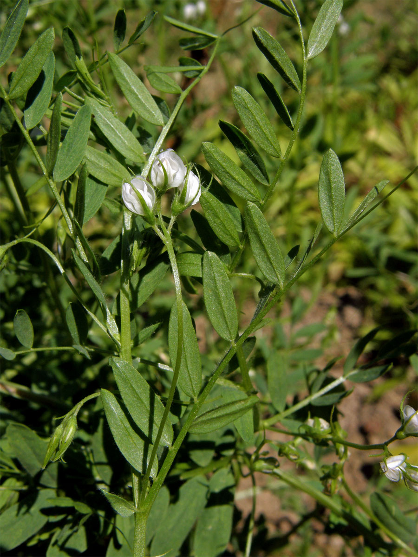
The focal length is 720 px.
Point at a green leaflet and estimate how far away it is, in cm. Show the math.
Position in the image: (187, 352)
Opposite edges: (175, 301), (194, 398)
Apparent size = √((194 − 175)² + (398 − 301)²) = 99 px
Actual size ≈ 1.6 cm
Distance = focal length × actual size / apparent size = 720 × 1.6 / 99 = 11.6 cm
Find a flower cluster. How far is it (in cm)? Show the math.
Position in the image: (162, 181)
Opposite edges: (122, 198), (194, 172)
Apparent size = √((194 − 122)² + (198 − 172)²) = 77 px
Actual size ≈ 1.2 cm
Distance = focal length × actual size / apparent size = 720 × 1.2 / 77 = 11.2 cm
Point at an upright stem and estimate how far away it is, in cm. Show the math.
Position in the image: (125, 289)
Opposite edges: (125, 359), (126, 210)
Apparent size = √((126 − 125)² + (359 − 210)²) = 149 px
Actual size ≈ 2.5 cm
Distance = focal length × actual size / apparent size = 720 × 2.5 / 149 = 12.1 cm
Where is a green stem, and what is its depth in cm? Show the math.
Position in the image: (180, 348)
Opposite edges: (148, 509), (160, 215)
Apparent size = √((160 − 148)² + (509 − 215)²) = 294 px
Actual size ≈ 4.4 cm
Distance = focal length × actual size / apparent size = 720 × 4.4 / 294 = 10.8 cm
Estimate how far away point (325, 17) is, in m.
0.121
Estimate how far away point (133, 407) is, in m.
0.114
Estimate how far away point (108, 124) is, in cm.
12.3
